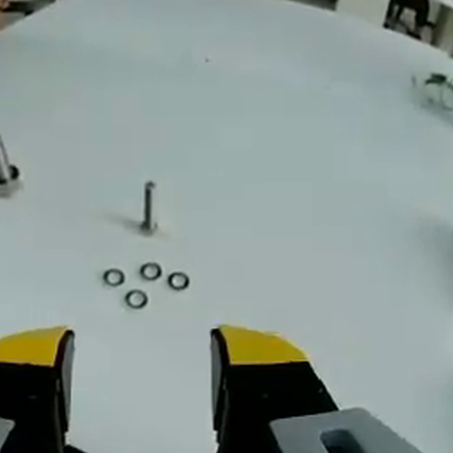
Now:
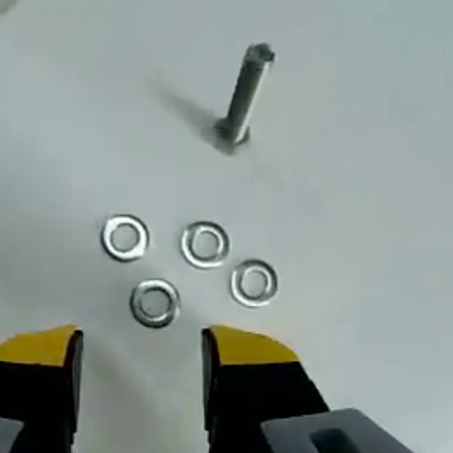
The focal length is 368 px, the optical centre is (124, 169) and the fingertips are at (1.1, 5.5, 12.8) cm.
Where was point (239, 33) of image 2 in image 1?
[138, 167]
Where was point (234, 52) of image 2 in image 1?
[140, 191]
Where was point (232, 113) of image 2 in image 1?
[147, 217]
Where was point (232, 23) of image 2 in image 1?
[133, 162]
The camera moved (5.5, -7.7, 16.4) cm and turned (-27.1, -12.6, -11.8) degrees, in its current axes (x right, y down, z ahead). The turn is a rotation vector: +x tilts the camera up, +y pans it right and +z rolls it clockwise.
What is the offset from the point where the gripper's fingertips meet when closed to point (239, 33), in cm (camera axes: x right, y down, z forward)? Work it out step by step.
Match in image 1: (138, 167)
Lens distortion: too large to triangulate
Depth ≈ 17.7 cm
Right of the camera ≈ 6.1 cm
Down from the camera ≈ -7.1 cm
Offset = (right, down, depth) − fingertips = (6.1, -7.1, 17.7) − (1.1, 5.5, 12.8) = (5.0, -12.6, 4.9) cm
Is that point where the fingertips would close? no
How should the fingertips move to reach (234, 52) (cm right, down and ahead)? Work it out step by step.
Match in image 1: (140, 191)
Lens distortion: too large to triangulate
Depth ≈ 17.3 cm
Right of the camera ≈ 5.6 cm
Down from the camera ≈ -5.9 cm
Offset = (right, down, depth) − fingertips = (5.6, -5.9, 17.3) − (1.1, 5.5, 12.8) = (4.5, -11.4, 4.5) cm
Is that point where the fingertips would close? no
